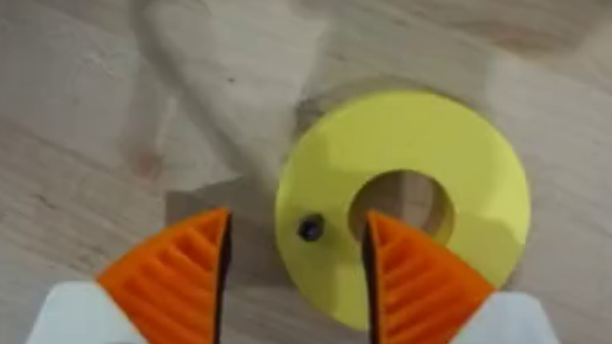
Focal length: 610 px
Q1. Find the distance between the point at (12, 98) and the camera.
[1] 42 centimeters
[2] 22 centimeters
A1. 2

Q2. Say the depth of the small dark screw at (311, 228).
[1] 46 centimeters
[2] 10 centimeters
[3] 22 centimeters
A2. 3

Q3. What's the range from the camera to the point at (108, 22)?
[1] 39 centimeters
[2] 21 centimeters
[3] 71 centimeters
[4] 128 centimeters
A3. 2

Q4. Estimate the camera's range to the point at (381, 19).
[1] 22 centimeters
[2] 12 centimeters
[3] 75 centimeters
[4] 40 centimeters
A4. 1

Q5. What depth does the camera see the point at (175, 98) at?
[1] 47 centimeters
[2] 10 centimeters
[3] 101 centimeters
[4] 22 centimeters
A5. 4

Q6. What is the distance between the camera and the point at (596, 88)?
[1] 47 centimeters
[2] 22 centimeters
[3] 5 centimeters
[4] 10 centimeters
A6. 2

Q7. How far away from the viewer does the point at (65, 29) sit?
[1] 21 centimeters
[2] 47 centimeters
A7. 1

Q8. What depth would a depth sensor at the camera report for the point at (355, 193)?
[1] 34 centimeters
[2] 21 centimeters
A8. 2

